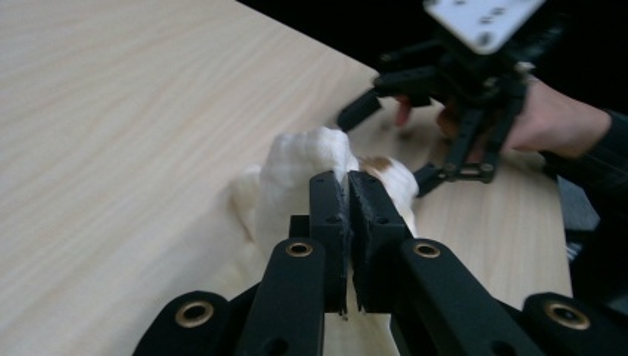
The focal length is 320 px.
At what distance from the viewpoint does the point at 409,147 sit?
303 millimetres

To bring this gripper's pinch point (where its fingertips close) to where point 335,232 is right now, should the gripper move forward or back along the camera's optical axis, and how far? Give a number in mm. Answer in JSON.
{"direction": "back", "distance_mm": 32}

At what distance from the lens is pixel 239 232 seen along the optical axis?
0.20 metres

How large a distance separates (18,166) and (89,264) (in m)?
0.08

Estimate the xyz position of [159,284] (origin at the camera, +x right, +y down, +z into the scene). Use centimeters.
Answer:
(-8.2, 5.7, 17.1)

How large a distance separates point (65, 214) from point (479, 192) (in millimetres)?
310

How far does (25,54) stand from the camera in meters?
0.25

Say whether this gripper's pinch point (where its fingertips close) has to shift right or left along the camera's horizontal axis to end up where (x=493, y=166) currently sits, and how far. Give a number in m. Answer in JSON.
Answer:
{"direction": "right", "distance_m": 0.110}

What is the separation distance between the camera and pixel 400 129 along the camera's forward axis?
317mm

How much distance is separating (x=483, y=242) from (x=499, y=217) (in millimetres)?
39

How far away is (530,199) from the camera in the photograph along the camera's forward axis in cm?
30.1

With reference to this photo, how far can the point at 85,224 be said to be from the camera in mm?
181

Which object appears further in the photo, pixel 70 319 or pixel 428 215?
pixel 428 215

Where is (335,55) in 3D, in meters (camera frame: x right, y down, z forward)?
(0.027, -0.144, 0.380)

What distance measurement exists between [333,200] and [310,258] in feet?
0.09

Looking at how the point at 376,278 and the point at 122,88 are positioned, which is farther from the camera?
the point at 122,88

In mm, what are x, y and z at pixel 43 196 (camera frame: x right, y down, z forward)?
(-157, 11, 185)

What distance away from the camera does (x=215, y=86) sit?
0.29 meters

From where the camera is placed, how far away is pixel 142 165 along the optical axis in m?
0.22

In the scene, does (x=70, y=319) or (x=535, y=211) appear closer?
(x=70, y=319)

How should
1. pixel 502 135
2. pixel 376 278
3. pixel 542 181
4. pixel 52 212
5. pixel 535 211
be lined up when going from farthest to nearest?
pixel 542 181, pixel 535 211, pixel 502 135, pixel 52 212, pixel 376 278

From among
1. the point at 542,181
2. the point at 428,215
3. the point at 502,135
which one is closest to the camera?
the point at 502,135

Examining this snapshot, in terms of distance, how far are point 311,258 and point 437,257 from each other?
27mm

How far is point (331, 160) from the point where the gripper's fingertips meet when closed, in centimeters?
2.4

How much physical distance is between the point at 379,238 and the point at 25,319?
0.564ft

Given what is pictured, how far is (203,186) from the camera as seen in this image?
0.715ft

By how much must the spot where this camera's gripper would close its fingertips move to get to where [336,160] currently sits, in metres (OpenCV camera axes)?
(-0.001, -0.013, 0.021)
